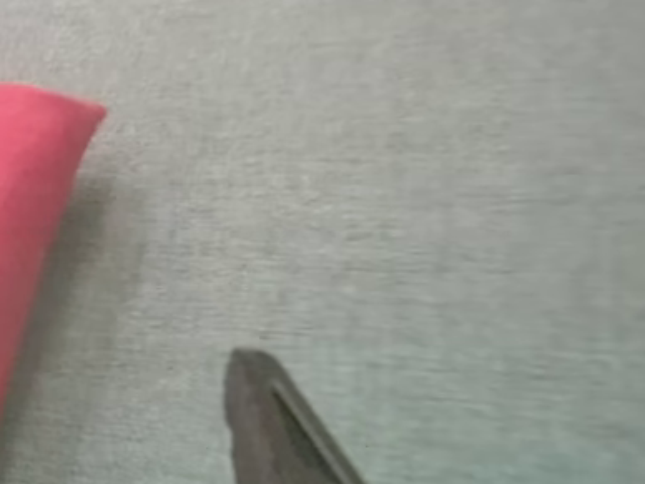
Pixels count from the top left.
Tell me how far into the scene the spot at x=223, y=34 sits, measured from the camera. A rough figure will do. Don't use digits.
twenty-four centimetres
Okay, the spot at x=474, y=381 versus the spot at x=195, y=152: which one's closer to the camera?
the spot at x=474, y=381
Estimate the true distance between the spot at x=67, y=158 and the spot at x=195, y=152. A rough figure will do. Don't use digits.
four centimetres
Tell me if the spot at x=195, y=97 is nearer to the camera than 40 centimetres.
yes
